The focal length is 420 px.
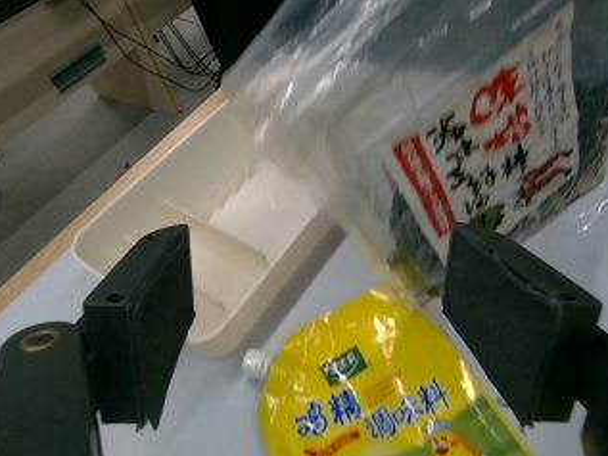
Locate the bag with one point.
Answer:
[484, 133]

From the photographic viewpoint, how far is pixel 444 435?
0.874 ft

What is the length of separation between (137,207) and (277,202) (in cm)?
14.0

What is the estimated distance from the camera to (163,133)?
167.2 cm

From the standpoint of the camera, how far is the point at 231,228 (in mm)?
422

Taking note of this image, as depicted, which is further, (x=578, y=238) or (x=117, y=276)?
(x=578, y=238)

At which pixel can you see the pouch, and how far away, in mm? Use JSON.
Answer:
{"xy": [378, 401], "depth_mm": 287}

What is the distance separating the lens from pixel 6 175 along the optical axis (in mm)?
1682

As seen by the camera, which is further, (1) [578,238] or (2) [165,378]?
(1) [578,238]

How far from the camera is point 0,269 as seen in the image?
52.43 inches

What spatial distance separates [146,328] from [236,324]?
0.251 m

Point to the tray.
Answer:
(196, 219)

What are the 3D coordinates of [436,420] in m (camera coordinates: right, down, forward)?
(0.085, 0.125, 0.274)

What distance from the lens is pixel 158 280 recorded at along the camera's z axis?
0.075 metres

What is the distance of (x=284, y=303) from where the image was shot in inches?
14.09

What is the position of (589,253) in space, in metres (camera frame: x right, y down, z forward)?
(0.222, 0.020, 0.338)

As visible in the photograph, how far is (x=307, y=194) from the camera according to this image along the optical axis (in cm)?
43.2

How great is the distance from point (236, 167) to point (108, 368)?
0.395 metres

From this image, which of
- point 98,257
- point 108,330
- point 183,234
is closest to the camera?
point 108,330
